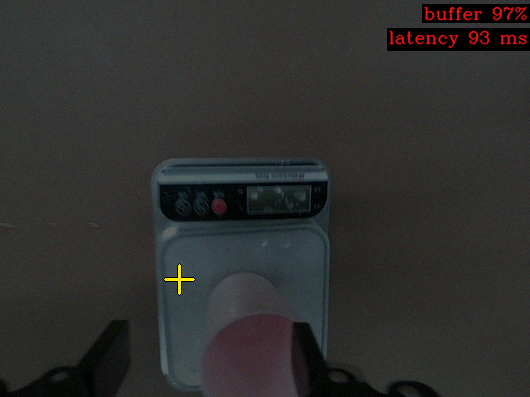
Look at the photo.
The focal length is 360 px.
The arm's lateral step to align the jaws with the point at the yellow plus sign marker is 3.4 cm to the left.
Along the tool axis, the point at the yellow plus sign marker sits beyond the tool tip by 13.4 cm.
